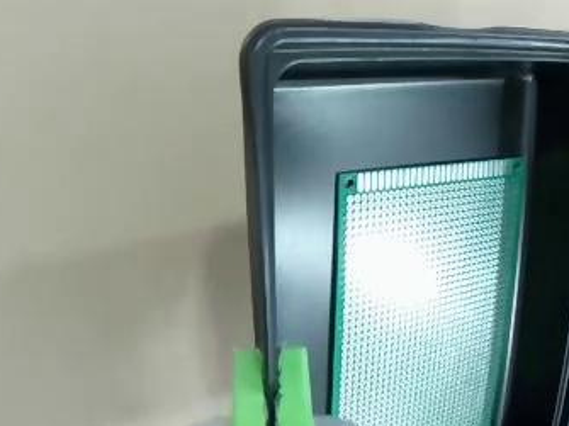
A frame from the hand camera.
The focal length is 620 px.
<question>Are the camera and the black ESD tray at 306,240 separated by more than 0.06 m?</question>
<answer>yes</answer>
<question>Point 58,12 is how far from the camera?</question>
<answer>0.198 m</answer>
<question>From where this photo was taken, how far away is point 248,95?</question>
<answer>0.116 m</answer>
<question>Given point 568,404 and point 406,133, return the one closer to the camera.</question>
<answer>point 406,133</answer>
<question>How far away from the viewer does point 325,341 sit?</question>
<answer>0.171 m</answer>
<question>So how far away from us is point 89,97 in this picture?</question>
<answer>0.210 m</answer>
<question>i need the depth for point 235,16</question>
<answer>0.233 m</answer>
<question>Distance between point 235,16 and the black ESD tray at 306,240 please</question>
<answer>0.116 m</answer>
